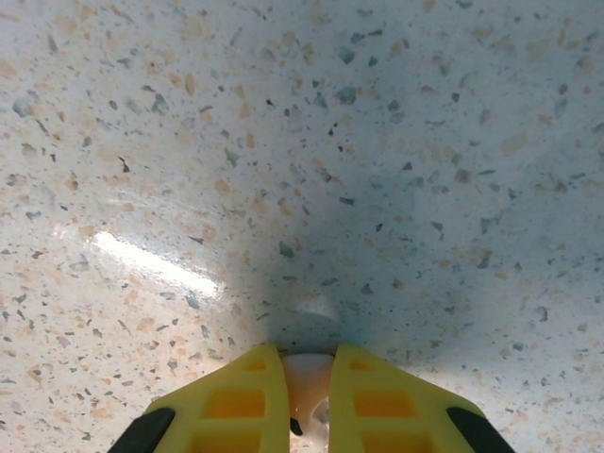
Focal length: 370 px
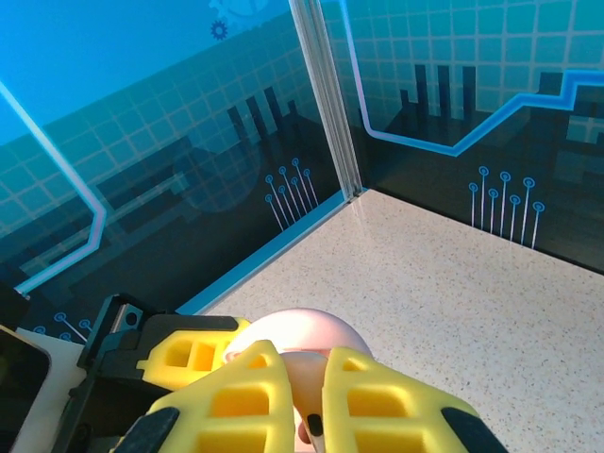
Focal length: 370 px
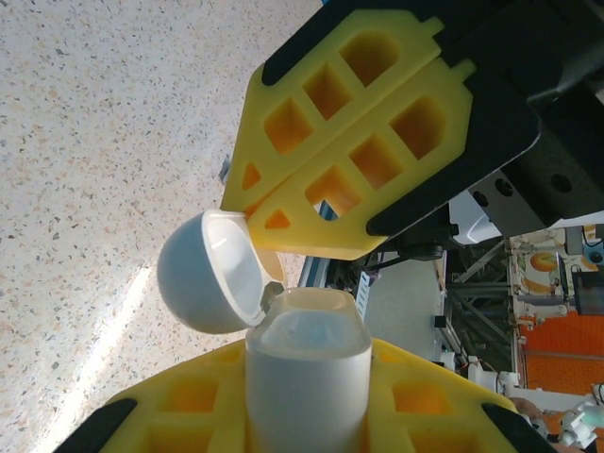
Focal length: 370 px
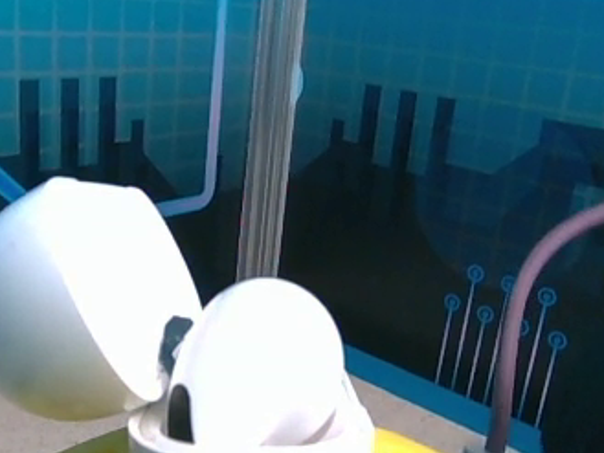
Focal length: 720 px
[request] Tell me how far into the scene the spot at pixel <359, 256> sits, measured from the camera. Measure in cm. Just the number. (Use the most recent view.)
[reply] 83.3
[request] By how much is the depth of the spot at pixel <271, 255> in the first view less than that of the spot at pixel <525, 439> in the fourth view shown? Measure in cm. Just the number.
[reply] 63.9
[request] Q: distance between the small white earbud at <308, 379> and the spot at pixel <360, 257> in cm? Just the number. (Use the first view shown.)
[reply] 3.0
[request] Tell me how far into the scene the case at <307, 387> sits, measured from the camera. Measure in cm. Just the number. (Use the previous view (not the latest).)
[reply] 5.2
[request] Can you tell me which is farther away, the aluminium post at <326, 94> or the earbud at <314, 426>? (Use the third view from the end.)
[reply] aluminium post
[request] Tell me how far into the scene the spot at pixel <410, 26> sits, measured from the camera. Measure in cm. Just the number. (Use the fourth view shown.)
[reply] 73.9
